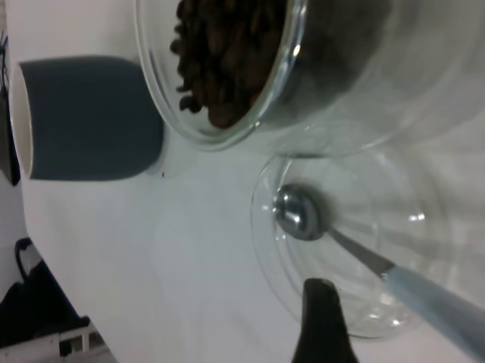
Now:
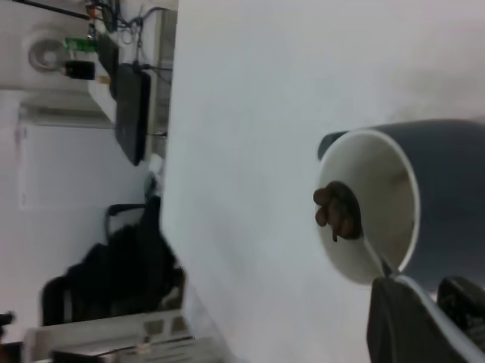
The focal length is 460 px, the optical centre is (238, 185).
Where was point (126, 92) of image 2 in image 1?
out of view
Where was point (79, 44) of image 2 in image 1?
out of view
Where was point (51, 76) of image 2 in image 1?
out of view
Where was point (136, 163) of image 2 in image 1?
[14, 183]
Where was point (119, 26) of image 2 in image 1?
out of view
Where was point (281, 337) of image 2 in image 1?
[96, 279]
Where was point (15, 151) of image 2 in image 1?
out of view
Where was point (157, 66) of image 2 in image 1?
hidden
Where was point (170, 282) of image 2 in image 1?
hidden
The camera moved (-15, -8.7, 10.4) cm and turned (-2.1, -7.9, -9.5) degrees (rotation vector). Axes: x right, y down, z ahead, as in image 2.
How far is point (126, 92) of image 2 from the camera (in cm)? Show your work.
Same point in image 1: out of view, so can't triangulate
Depth ≈ 138.1 cm
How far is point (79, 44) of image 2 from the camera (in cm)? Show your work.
Same point in image 1: out of view, so can't triangulate
Depth ≈ 234.2 cm
